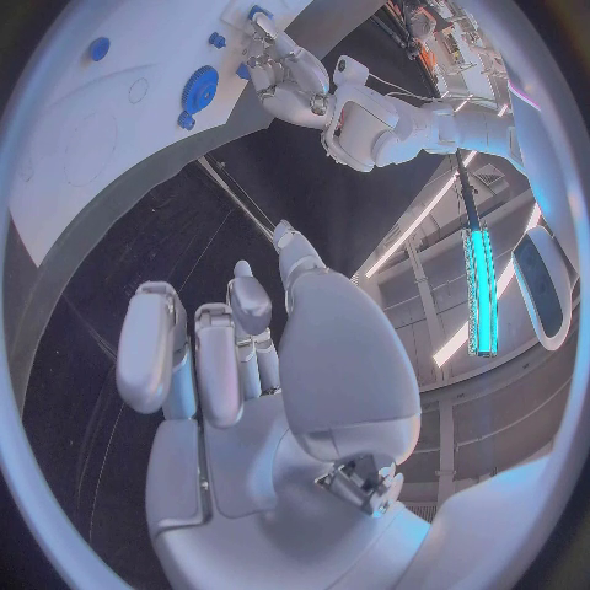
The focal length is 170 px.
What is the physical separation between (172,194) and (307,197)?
2.829 feet

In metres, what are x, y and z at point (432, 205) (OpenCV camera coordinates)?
(2.118, -1.058, 1.787)

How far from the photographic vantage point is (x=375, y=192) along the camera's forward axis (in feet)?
3.617

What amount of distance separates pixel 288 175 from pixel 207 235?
0.625 meters

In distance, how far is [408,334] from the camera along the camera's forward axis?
223.7cm

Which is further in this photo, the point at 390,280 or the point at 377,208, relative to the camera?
the point at 390,280

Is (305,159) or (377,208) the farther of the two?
(377,208)

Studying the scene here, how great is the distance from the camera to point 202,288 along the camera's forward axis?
0.748 meters

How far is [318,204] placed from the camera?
1.143 metres

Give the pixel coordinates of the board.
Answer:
(74,137)

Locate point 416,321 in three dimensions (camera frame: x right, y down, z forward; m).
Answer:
(2.038, 0.345, 2.202)

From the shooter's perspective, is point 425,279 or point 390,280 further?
point 390,280

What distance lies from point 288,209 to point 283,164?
26.6 centimetres

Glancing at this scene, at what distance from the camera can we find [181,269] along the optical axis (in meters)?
0.685

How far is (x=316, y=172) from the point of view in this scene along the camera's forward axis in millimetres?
1012

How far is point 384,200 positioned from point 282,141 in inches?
34.30

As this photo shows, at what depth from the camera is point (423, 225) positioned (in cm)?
233.9

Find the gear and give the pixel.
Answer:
(202, 90)

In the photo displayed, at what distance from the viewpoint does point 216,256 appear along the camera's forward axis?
79.9 cm
